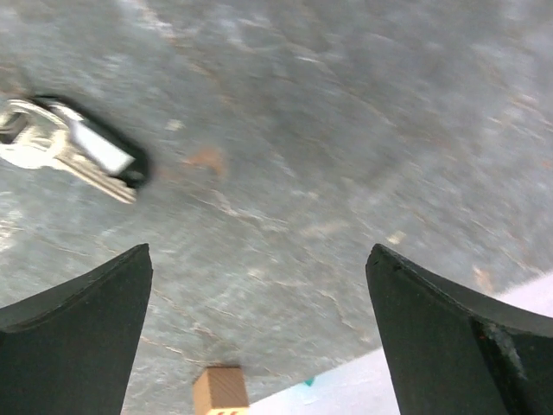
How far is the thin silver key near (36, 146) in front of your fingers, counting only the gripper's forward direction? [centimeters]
1.4 centimeters
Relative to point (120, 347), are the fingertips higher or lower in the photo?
higher
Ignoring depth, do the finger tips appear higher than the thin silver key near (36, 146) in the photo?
no
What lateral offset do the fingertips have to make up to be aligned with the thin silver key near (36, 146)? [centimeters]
7.5 centimeters left
